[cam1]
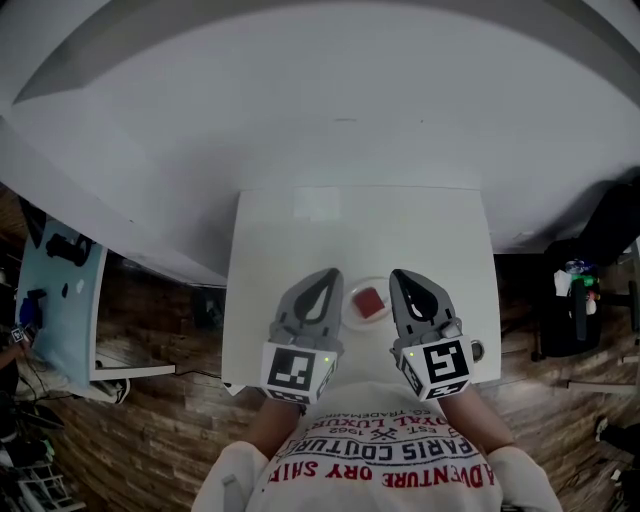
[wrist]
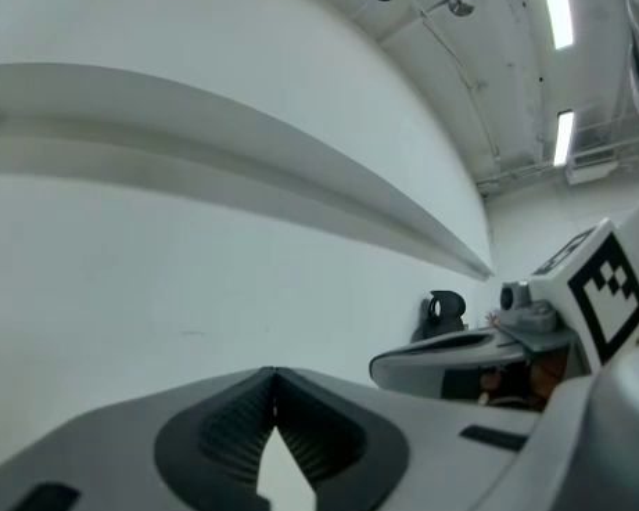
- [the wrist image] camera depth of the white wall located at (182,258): 35.6 cm
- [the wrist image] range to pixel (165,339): 30.7 cm
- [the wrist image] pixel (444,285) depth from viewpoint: 142.0 cm
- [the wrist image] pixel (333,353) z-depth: 59.6 cm
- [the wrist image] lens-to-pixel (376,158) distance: 63.3 cm
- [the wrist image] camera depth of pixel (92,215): 24.3 cm
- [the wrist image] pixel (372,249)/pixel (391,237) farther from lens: pixel (391,237)
